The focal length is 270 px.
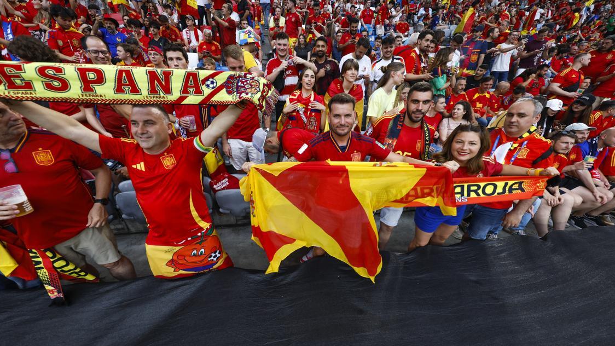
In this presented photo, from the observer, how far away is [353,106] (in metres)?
2.95

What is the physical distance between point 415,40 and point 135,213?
8.55m

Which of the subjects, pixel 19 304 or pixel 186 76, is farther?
pixel 19 304

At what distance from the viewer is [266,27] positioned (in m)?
12.6

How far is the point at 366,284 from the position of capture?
2.57 m

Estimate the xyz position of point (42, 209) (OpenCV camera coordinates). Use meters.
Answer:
(-2.21, 0.31, 2.27)

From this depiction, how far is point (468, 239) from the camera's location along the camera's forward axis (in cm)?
384

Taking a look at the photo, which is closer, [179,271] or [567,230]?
[179,271]

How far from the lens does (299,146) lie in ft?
11.4

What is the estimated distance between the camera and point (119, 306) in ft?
7.53

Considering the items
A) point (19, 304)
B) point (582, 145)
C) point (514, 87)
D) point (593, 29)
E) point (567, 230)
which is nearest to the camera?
point (19, 304)

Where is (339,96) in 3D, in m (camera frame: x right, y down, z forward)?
(0.34, -0.82, 2.94)

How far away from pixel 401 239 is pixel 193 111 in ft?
12.3

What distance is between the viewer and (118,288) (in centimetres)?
248

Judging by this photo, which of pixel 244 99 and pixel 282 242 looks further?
pixel 282 242

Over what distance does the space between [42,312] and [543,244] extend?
16.0 feet

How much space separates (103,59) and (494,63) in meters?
10.5

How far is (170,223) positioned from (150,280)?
66cm

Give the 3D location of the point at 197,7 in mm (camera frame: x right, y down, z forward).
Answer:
(-3695, -5575, 9238)

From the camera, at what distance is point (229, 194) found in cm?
368

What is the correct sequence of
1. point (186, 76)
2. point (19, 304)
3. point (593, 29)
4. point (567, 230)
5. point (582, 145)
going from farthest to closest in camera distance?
1. point (593, 29)
2. point (582, 145)
3. point (567, 230)
4. point (19, 304)
5. point (186, 76)

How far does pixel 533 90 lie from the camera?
769 cm

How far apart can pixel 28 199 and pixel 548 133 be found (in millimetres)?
10268
